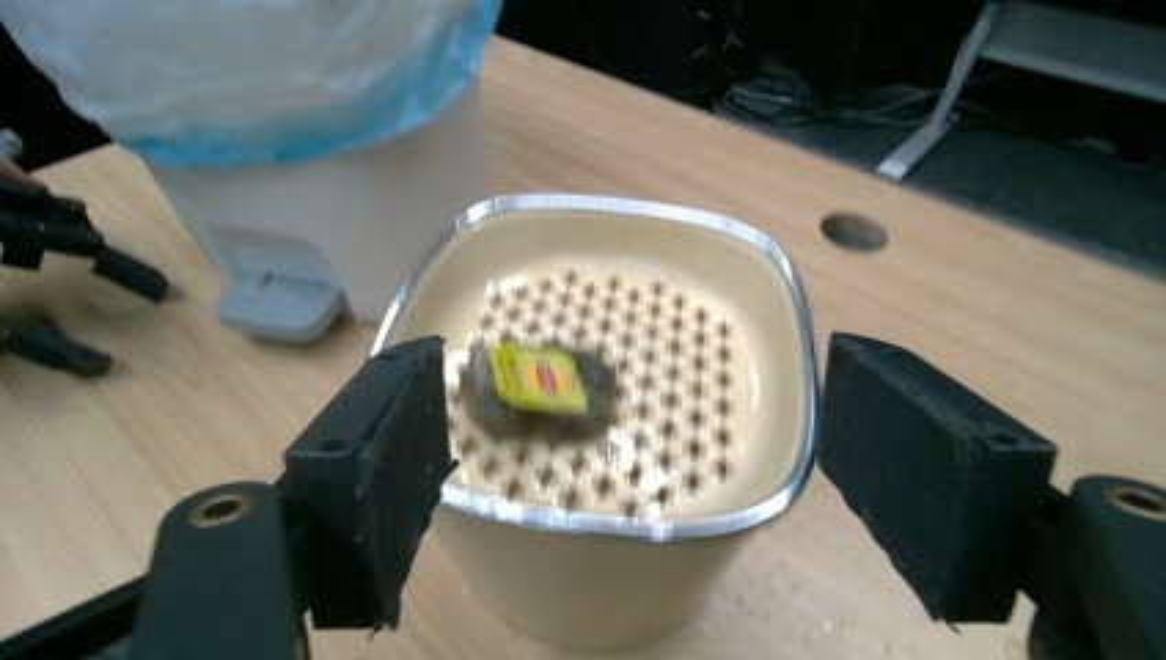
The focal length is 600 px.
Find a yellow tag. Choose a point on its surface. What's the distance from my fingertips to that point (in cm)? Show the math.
Where the fingertips would meet: pixel (629, 364), depth ≈ 11.2 cm
Yellow tag: pixel (537, 375), depth ≈ 20.2 cm
Forward = object depth - fingertip depth = 20.2 - 11.2 = 9.0 cm
Right of the fingertips ≈ -2.4 cm
Down from the fingertips ≈ 0.9 cm
Distance = sqrt(forward^2 + right^2 + down^2) = sqrt(9.0^2 + (-2.4)^2 + 0.9^2) = 9.4 cm
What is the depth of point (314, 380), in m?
0.35
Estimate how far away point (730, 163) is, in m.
0.51
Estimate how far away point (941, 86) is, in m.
1.92
